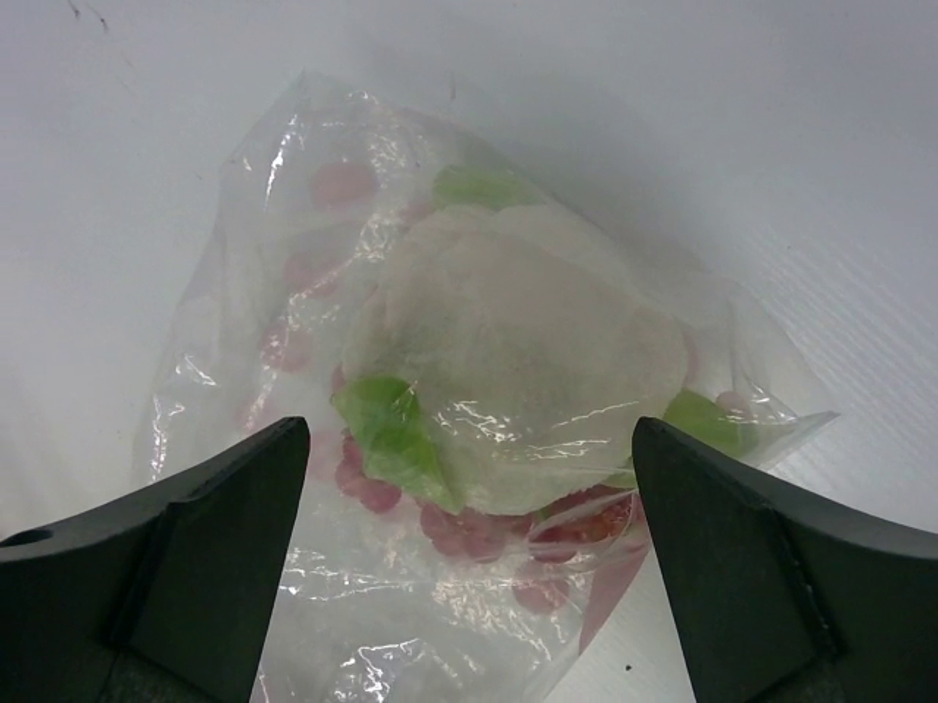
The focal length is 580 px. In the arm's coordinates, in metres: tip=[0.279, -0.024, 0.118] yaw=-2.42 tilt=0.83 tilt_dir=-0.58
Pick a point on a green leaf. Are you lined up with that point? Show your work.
Green leaf: at (378, 406)
Spot straight below the gripper: (489, 418)
Gap right in the picture ≈ -0.030 m
Gap up in the picture ≈ 0.004 m
Picture right, in the arm's axes = (cos(yaw), sin(yaw)) = (cos(-2.42), sin(-2.42)) = (-0.751, -0.661)
Picture up, in the arm's axes = (-sin(yaw), cos(yaw)) = (0.661, -0.751)
Move = gap right × picture right + gap up × picture up = -0.030 × (-0.751, -0.661) + 0.004 × (0.661, -0.751) = (0.025, 0.017) m
New position = tip + move = (0.279, -0.024) + (0.025, 0.017) = (0.304, -0.007) m
Distance to move = √(0.025² + 0.017²) = 0.030 m
Lined up (within 0.02 m)? 0.030 ≥ 0.02, so no
